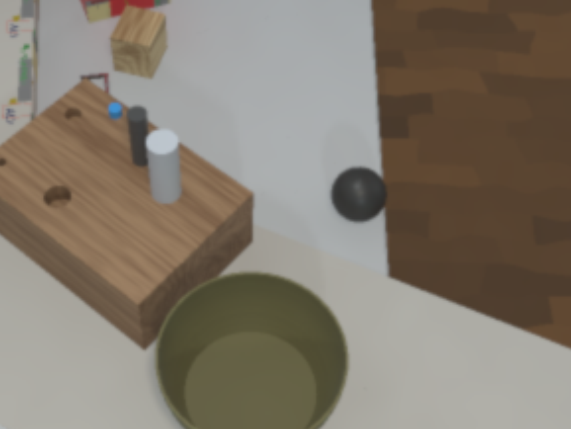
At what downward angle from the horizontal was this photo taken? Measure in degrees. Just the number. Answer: 55
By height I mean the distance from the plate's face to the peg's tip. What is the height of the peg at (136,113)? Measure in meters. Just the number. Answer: 0.048
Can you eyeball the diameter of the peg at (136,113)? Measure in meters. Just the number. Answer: 0.013
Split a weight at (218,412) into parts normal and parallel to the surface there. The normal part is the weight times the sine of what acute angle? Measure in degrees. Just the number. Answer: 90
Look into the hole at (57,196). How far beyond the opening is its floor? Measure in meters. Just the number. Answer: 0.016
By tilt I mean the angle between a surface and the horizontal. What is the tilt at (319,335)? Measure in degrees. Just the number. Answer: 73
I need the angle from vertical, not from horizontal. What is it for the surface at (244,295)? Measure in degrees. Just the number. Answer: 15
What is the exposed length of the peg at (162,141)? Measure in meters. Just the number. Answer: 0.053
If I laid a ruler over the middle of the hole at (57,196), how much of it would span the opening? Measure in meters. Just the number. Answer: 0.018
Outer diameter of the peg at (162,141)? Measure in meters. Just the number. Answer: 0.020
